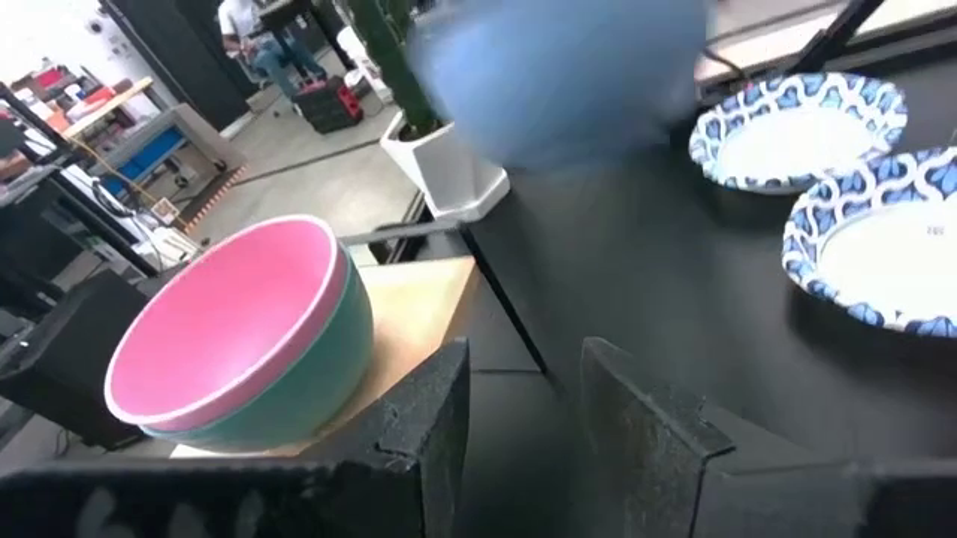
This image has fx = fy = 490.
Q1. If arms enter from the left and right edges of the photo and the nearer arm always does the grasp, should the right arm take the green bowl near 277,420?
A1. no

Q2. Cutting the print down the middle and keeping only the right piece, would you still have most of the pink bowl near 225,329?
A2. no

